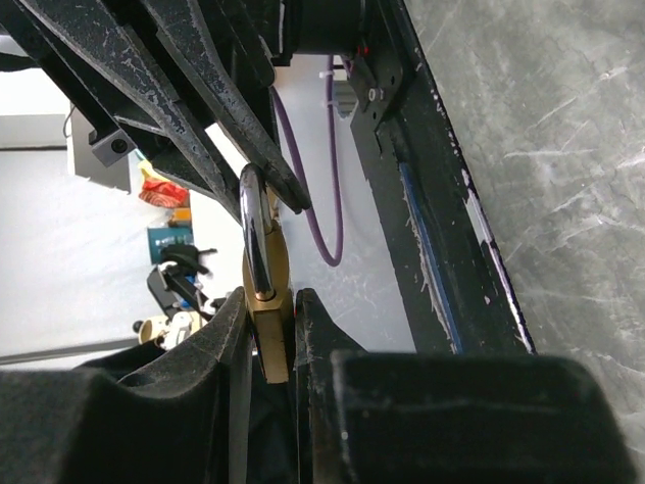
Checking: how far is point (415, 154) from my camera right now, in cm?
approximately 32.7 cm
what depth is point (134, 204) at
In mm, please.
approximately 2973 mm
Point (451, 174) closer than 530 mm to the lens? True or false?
true
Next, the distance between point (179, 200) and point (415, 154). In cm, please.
approximately 269.6 cm
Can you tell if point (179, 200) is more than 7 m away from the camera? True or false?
false
